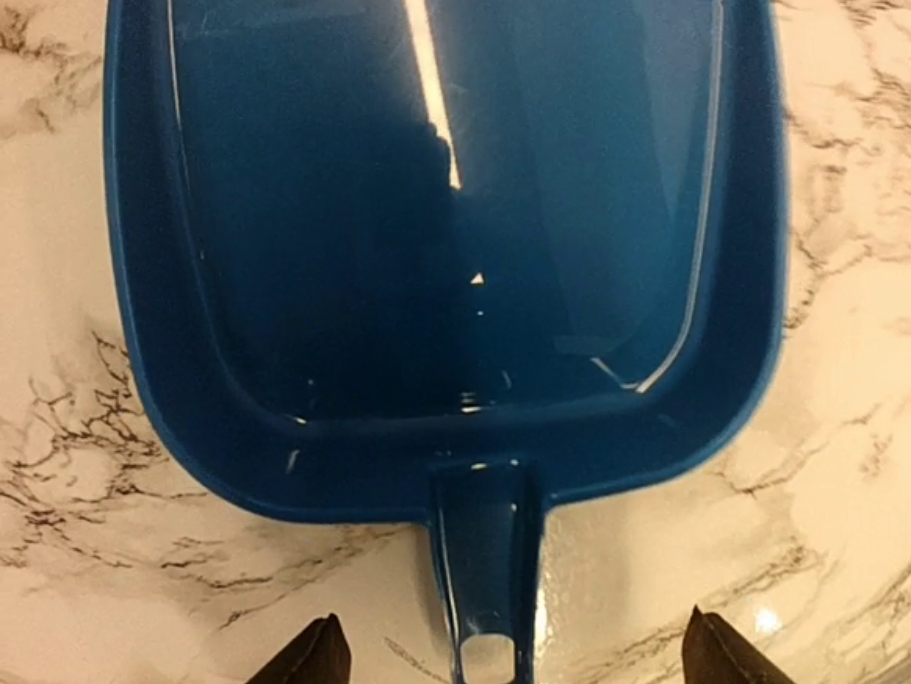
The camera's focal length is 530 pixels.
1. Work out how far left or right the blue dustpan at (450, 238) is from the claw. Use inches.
left by 0.5 inches
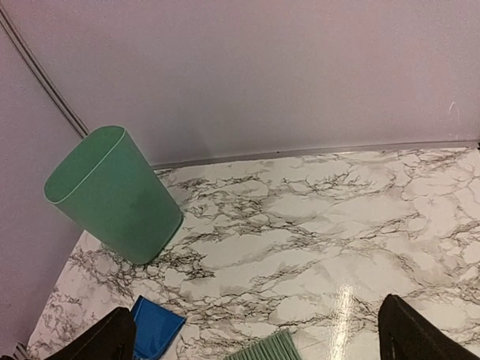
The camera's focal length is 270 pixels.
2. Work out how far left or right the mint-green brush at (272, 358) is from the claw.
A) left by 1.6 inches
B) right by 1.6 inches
B
